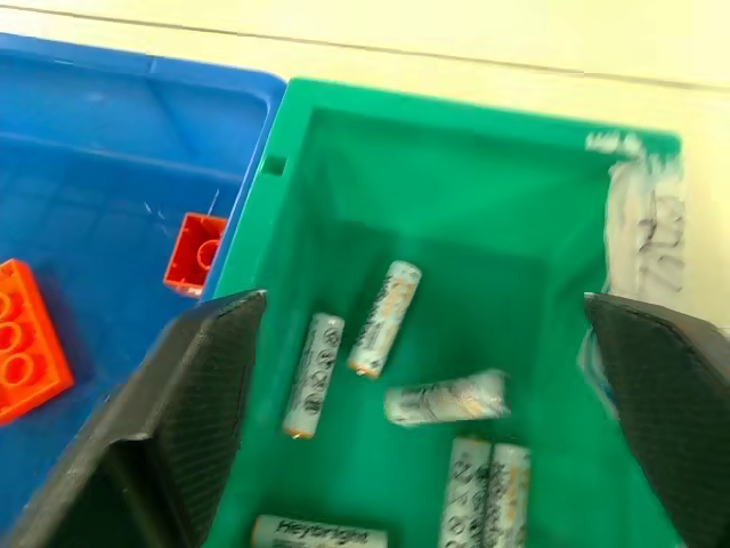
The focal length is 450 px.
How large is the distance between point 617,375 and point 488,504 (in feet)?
0.336

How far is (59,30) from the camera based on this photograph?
276mm

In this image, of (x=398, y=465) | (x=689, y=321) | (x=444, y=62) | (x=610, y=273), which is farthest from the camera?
(x=444, y=62)

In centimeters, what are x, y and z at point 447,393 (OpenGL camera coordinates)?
(3.5, -4.8, -17.9)

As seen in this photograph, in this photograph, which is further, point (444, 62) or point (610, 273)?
point (444, 62)

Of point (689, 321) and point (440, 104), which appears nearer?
point (689, 321)

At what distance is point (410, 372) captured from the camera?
7.49 inches

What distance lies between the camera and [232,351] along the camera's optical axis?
80mm

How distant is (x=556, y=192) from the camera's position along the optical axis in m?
0.158

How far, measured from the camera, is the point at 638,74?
0.249 metres

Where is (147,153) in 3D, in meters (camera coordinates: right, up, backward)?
(-0.107, 0.061, -0.226)

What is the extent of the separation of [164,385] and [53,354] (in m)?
0.168

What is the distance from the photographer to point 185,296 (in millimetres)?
205

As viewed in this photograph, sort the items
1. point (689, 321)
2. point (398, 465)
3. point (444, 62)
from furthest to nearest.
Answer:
1. point (444, 62)
2. point (398, 465)
3. point (689, 321)

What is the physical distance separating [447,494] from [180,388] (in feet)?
0.465

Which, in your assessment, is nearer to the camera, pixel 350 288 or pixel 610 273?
pixel 610 273

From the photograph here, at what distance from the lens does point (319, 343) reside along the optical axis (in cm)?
18.5

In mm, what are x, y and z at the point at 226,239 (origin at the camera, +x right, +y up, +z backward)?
(-44, 11, -149)

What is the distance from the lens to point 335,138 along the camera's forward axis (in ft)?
0.528

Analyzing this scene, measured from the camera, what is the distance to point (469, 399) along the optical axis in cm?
17.5

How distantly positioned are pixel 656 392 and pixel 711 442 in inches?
0.47

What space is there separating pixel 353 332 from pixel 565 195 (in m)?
0.101

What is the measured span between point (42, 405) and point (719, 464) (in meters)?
0.225
